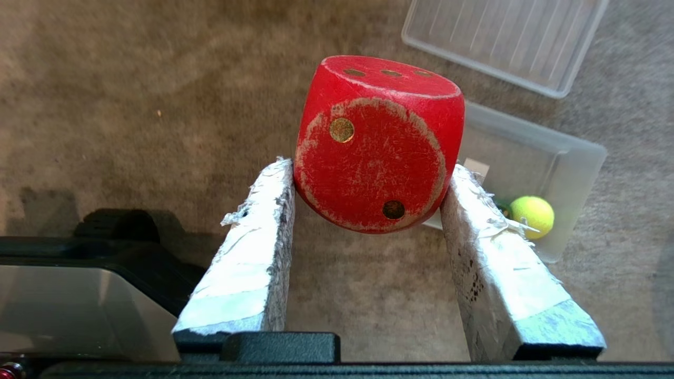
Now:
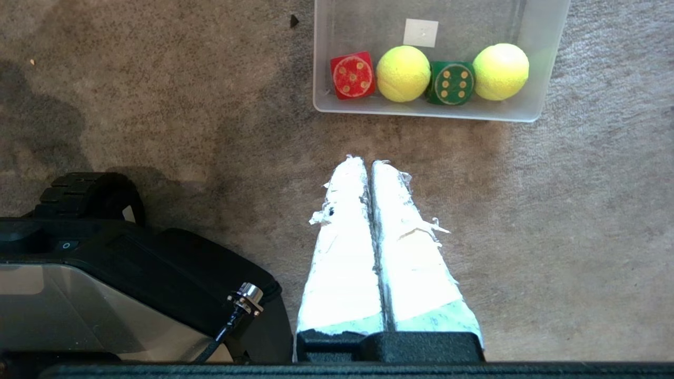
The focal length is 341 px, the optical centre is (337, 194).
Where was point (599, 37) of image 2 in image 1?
[604, 207]
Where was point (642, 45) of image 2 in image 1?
[634, 221]
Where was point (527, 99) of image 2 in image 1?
[550, 244]
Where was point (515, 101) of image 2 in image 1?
[541, 244]
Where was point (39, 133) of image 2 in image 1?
[135, 168]
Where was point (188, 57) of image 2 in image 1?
[286, 141]
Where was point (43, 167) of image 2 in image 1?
[124, 196]
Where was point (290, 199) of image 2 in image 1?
[332, 276]
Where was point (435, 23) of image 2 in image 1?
[486, 166]
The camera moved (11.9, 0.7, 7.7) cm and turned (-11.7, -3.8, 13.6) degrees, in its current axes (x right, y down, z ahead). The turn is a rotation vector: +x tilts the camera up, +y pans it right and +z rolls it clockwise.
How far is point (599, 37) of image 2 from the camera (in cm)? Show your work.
Match in image 1: (604, 207)
Lens distortion: small
With the camera's turn undone = (604, 207) rotated by (11.7, 3.8, -13.6) degrees = (639, 64)
Parallax in x = 639 - 599 = 40 px
Pixels from centre = 639 - 337 = 302 px
Depth = (focal length * move right - pixels from centre * move ahead) / parallax = (341 * 11.9 - 302 * 7.7) / 40 = (4057.9 - 2325.4) / 40 = 1732.5 / 40 = 43.3 cm
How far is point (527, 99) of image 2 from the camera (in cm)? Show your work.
Match in image 1: (550, 244)
Lens distortion: small
With the camera's turn undone = (550, 244) rotated by (11.7, 3.8, -13.6) degrees = (582, 118)
Parallax in x = 582 - 527 = 55 px
Pixels from centre = 582 - 337 = 245 px
Depth = (focal length * move right - pixels from centre * move ahead) / parallax = (341 * 11.9 - 245 * 7.7) / 55 = (4057.9 - 1886.5) / 55 = 2171.4 / 55 = 39.5 cm
